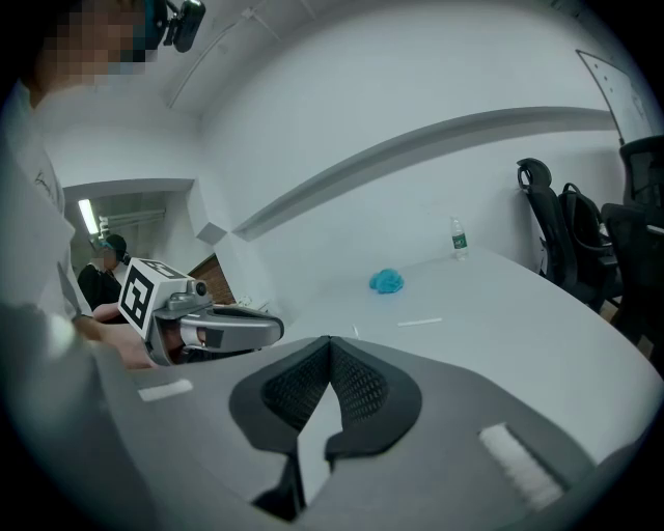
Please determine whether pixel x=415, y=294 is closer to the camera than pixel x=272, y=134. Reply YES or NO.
YES

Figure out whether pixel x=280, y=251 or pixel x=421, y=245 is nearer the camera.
pixel x=421, y=245

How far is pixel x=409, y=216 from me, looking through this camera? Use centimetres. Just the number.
93.7

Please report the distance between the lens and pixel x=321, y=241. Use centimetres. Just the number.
120.8

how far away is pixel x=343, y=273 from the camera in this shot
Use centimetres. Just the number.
120.8

